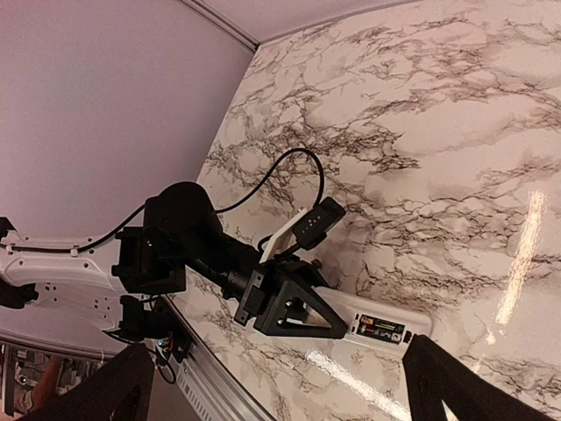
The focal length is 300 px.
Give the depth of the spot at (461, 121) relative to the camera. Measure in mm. About 305 millimeters.
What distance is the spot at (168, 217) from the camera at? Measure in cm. 26.5 centimeters from the camera.
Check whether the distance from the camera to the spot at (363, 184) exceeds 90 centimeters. No
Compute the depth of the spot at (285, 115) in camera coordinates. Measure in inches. Close to 22.2 inches.
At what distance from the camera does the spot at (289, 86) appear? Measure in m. I'd estimate 0.585 meters.
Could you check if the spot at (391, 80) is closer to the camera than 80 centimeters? Yes
